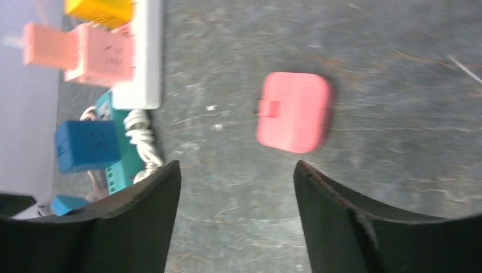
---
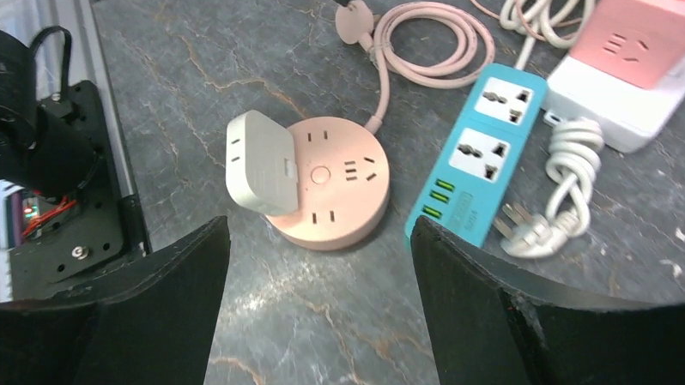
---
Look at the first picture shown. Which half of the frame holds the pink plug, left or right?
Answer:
Left.
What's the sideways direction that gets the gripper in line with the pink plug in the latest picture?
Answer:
Right.
